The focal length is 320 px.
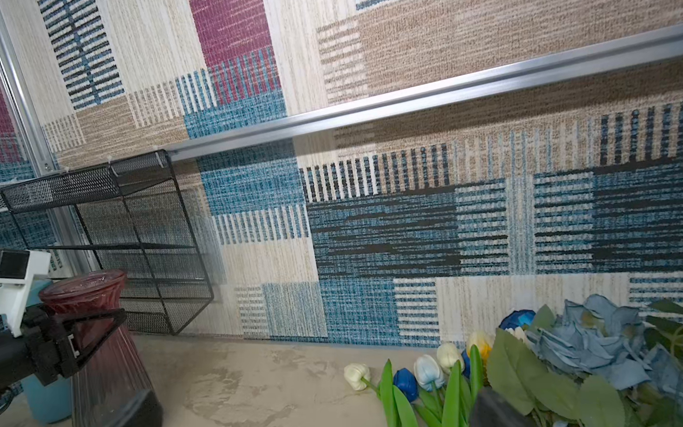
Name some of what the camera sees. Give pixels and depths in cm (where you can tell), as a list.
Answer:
- deep-blue rose (516,318)
- tulips (427,371): 43.2 cm
- red glass vase (109,392)

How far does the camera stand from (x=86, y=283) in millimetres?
418

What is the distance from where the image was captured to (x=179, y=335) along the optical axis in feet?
2.446

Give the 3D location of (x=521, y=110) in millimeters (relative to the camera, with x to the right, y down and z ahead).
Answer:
(243, -130, 472)

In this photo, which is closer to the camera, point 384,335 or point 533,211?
point 533,211

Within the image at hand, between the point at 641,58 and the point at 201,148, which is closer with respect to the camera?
the point at 641,58

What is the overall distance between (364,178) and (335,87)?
0.144 m

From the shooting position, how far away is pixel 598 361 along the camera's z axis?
12.63 inches

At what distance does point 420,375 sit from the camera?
1.420ft

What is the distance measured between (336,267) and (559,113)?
0.397 metres

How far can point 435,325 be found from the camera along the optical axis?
1.898 feet

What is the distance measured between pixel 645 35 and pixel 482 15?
0.553 ft

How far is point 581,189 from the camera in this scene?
477 mm

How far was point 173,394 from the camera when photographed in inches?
20.87

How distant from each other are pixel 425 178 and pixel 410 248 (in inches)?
4.48

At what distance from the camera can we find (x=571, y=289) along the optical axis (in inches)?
20.02

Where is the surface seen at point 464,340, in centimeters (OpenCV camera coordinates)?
(20.8, 20.5, 57.0)

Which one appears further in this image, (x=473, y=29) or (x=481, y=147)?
(x=481, y=147)
